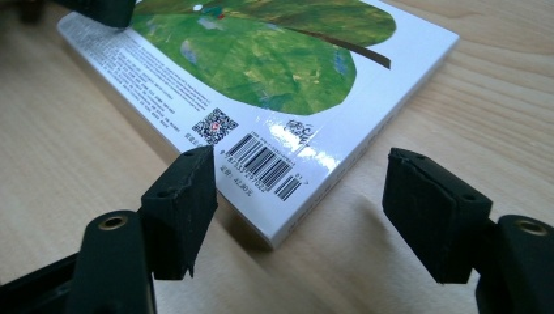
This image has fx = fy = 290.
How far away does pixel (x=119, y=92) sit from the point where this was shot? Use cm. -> 13.2
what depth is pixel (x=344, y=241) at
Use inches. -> 4.2
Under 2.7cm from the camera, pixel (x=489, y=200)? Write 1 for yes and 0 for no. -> 0
